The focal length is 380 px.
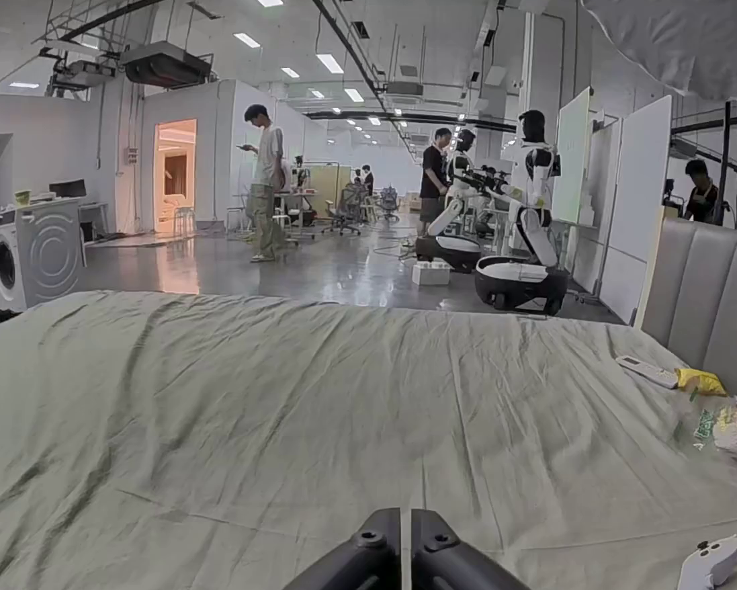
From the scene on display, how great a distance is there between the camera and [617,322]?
2.568 meters

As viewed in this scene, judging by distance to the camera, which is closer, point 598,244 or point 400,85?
point 598,244

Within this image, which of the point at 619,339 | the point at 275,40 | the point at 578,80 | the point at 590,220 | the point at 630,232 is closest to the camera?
the point at 619,339

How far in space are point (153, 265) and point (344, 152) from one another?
168.47 inches

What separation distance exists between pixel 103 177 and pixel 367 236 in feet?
17.795

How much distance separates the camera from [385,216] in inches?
277.00

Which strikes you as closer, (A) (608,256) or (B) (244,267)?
(A) (608,256)

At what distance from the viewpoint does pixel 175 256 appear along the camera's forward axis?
4.941m

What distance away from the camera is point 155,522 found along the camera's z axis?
30.4 centimetres

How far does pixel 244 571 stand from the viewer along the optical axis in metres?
0.265

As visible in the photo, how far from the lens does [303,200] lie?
21.453 ft

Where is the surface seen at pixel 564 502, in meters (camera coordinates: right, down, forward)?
(0.218, 0.229, 0.344)

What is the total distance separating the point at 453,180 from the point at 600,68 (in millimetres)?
4356

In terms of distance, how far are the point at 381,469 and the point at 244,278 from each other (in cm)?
359.5

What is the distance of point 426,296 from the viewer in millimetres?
3173

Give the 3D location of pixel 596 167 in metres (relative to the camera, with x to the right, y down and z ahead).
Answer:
(2.328, -1.423, 3.424)

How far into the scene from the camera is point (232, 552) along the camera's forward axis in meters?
0.285

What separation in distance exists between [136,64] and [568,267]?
767.8 centimetres

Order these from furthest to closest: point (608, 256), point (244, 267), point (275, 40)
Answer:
point (275, 40)
point (244, 267)
point (608, 256)

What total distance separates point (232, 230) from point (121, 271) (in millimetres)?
2754

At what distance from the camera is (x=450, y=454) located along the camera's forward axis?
0.440m

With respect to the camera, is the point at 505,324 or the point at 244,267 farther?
the point at 244,267

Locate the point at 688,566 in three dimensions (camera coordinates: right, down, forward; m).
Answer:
(0.312, 0.256, 0.213)
